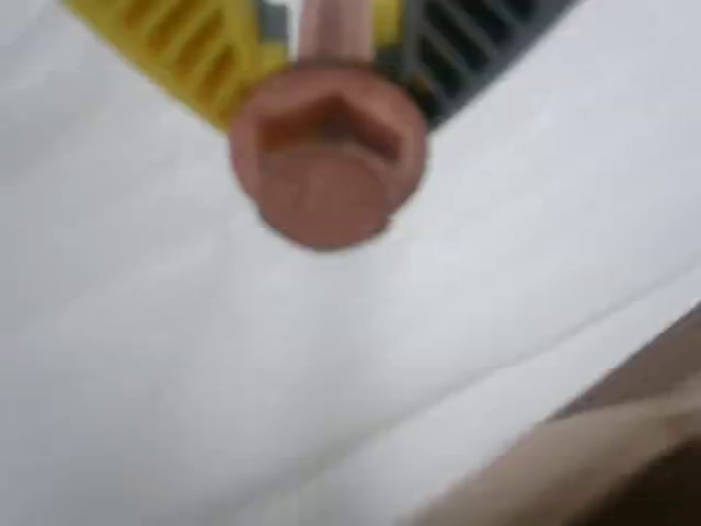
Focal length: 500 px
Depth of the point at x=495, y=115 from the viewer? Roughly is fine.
roughly 18 cm
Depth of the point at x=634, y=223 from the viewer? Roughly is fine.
roughly 17 cm
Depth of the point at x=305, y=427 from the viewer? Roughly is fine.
roughly 22 cm
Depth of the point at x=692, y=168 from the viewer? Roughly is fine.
roughly 17 cm
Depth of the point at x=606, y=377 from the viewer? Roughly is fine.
roughly 19 cm
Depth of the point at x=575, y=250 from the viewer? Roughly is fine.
roughly 18 cm
